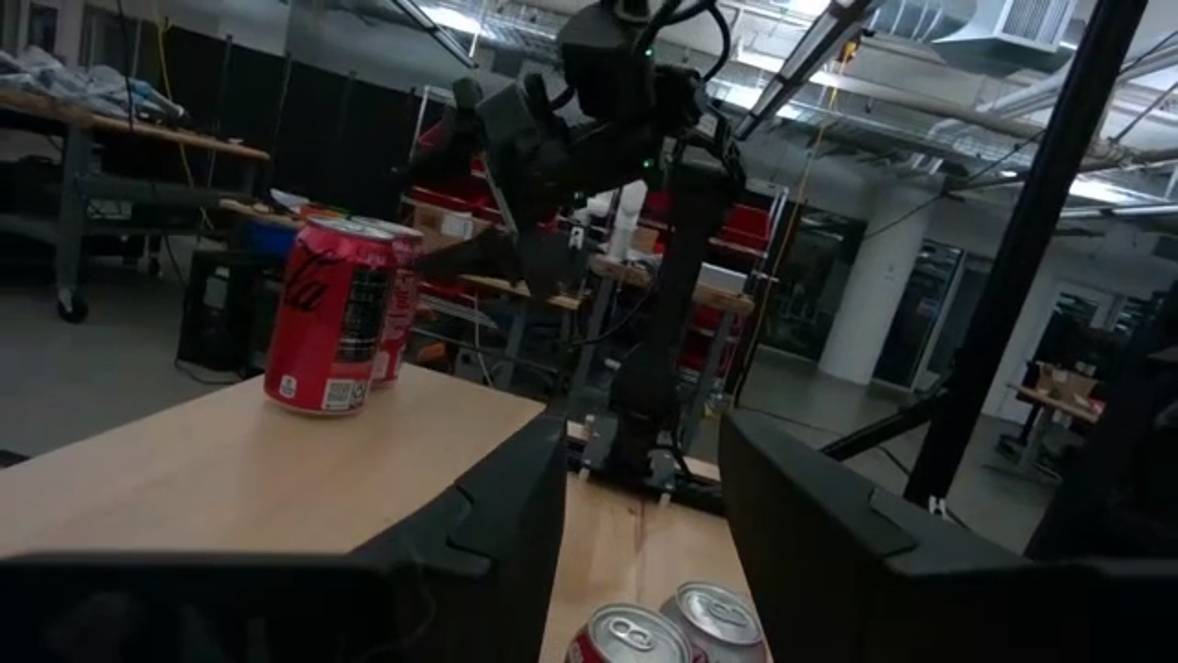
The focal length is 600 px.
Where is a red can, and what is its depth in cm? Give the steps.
Location: (324, 343)
Opposite edges: (311, 413), (349, 221)
Span in pixels = √((349 − 311)² + (413 − 221)²) = 196 px
Physical span ≈ 12.6 cm
Distance from the camera = focal length × physical span ÷ span in pixels = 600 × 12.6 ÷ 196 = 38.6 cm
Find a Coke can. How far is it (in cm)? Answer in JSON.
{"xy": [628, 634], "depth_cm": 31.5}
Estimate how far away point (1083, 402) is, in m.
4.12
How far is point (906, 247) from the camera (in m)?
4.68
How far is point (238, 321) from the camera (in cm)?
269.0
